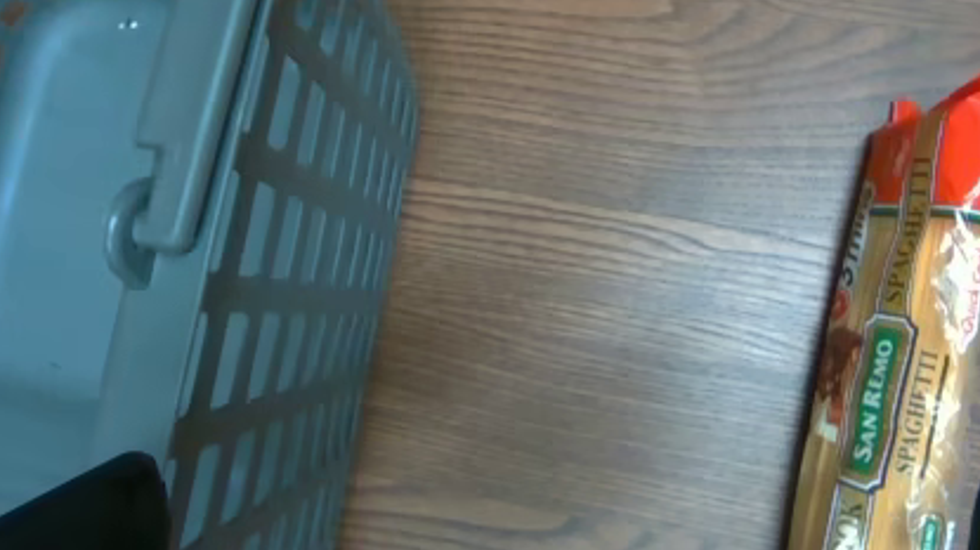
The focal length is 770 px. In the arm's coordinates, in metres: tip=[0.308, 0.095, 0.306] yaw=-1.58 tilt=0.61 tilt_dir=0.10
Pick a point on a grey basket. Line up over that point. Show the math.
Grey basket: at (109, 105)
Spot straight below the gripper: (597, 381)
Offset right in the picture: about -0.282 m
Offset up in the picture: about 0.153 m
Picture right, in the arm's axes = (cos(yaw), sin(yaw)) = (cos(-1.58), sin(-1.58)) = (-0.009, -1.000)
Picture up, in the arm's axes = (-sin(yaw), cos(yaw)) = (1.000, -0.009)
Move = offset right * picture right + offset up * picture up = -0.282 * (-0.009, -1.000) + 0.153 * (1.000, -0.009) = (0.156, 0.281) m
Goal = tip + move = (0.308, 0.095) + (0.156, 0.281) = (0.464, 0.376) m
Distance to move = sqrt(0.156^2 + 0.281^2) = 0.321 m
Already lined up (within 0.02 m)? 0.321 >= 0.02, so no
